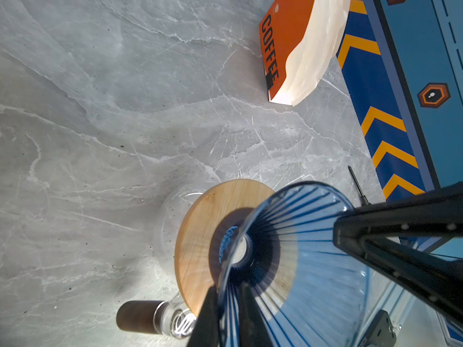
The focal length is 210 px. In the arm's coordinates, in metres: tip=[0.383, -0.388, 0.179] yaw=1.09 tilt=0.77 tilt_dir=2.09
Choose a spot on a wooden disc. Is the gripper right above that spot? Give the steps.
Wooden disc: pixel (200, 241)
Going straight down, the gripper lands at: (198, 275)
Offset right in the image ≈ 0.001 m
Offset up in the image ≈ 0.020 m
Image right, in the arm's axes = (cos(yaw), sin(yaw)) = (cos(1.09), sin(1.09)) = (0.462, 0.887)
Image up, in the arm's axes = (-sin(yaw), cos(yaw)) = (-0.887, 0.462)
Move = offset right × image right + offset up × image up = 0.001 × (0.462, 0.887) + 0.020 × (-0.887, 0.462) = (-0.017, 0.010) m
Goal = tip + move = (0.383, -0.388) + (-0.017, 0.010) = (0.366, -0.378) m
Distance to move = √((-0.017)² + 0.010²) = 0.01972 m
Lined up (within 0.02 m)? 0.01972 < 0.02, so yes
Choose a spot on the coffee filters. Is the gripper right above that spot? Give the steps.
Coffee filters: pixel (315, 44)
Going straight down, the gripper lands at: (198, 275)
Offset right in the image ≈ 0.165 m
Offset up in the image ≈ 0.241 m
Image right, in the arm's axes = (cos(yaw), sin(yaw)) = (cos(1.09), sin(1.09)) = (0.462, 0.887)
Image up, in the arm's axes = (-sin(yaw), cos(yaw)) = (-0.887, 0.462)
Move = offset right × image right + offset up × image up = 0.165 × (0.462, 0.887) + 0.241 × (-0.887, 0.462) = (-0.138, 0.258) m
Goal = tip + move = (0.383, -0.388) + (-0.138, 0.258) = (0.245, -0.130) m
Distance to move = √((-0.138)² + 0.258²) = 0.293 m
Lined up (within 0.02 m)? 0.293 ≥ 0.02, so no
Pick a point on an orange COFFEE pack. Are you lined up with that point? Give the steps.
Orange COFFEE pack: pixel (283, 47)
Going straight down, the gripper lands at: (198, 275)
Offset right in the image ≈ 0.143 m
Offset up in the image ≈ 0.253 m
Image right, in the arm's axes = (cos(yaw), sin(yaw)) = (cos(1.09), sin(1.09)) = (0.462, 0.887)
Image up, in the arm's axes = (-sin(yaw), cos(yaw)) = (-0.887, 0.462)
Move = offset right × image right + offset up × image up = 0.143 × (0.462, 0.887) + 0.253 × (-0.887, 0.462) = (-0.158, 0.244) m
Goal = tip + move = (0.383, -0.388) + (-0.158, 0.244) = (0.225, -0.144) m
Distance to move = √((-0.158)² + 0.244²) = 0.291 m
Lined up (within 0.02 m)? 0.291 ≥ 0.02, so no
